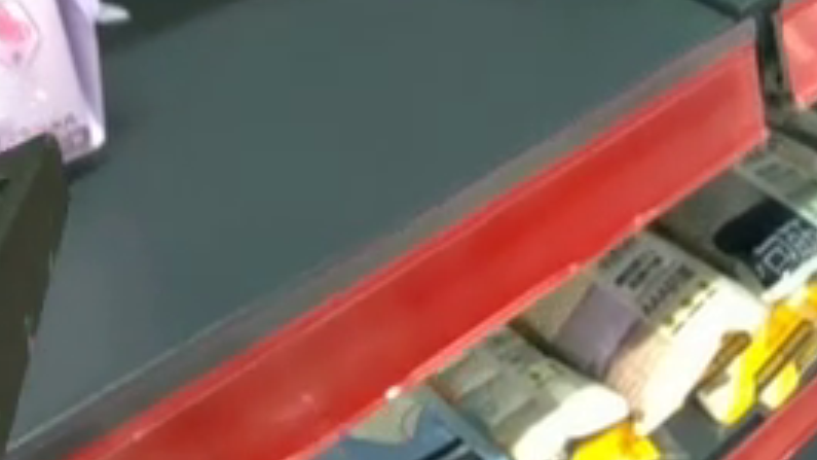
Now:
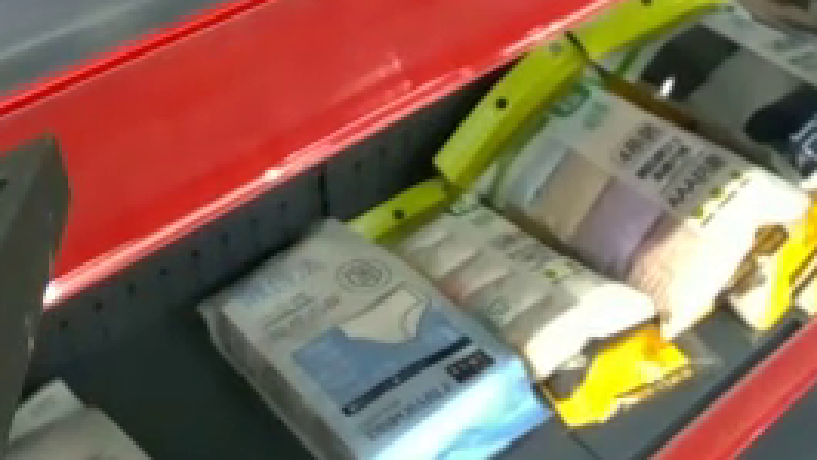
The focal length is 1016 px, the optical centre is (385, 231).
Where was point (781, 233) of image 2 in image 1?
[745, 337]
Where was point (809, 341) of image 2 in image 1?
[774, 430]
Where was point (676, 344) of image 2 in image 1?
[649, 439]
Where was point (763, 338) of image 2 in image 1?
[728, 431]
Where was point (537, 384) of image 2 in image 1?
out of view
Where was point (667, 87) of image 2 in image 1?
hidden
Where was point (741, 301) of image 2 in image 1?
[709, 397]
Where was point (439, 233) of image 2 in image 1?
hidden
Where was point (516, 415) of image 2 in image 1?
out of view
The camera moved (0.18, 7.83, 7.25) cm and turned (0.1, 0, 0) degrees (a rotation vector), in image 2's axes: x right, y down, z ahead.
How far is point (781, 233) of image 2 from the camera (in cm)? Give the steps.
In image 1: (745, 337)
Lens distortion: small
Without the rotation = (745, 337) rotated by (-0.1, 0, 0) degrees = (745, 339)
Shift in y = 339 - 233 = 106 px
Pixels from centre = 339 - 231 = 108 px
Depth = (focal length * move down - pixels from centre * move ahead) / shift = (1016 * 7.83 - 108 * 7.25) / 106 = (7955.28 - 783) / 106 = 7172.28 / 106 = 67.7 cm
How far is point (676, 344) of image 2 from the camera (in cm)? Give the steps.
In image 1: (649, 439)
Lens distortion: small
Without the rotation = (649, 439) rotated by (-0.1, 0, 0) degrees = (649, 441)
Shift in y = 441 - 344 = 97 px
Pixels from centre = 441 - 231 = 210 px
Depth = (focal length * move down - pixels from centre * move ahead) / shift = (1016 * 7.83 - 210 * 7.25) / 97 = (7955.28 - 1522.5) / 97 = 6432.78 / 97 = 66.3 cm
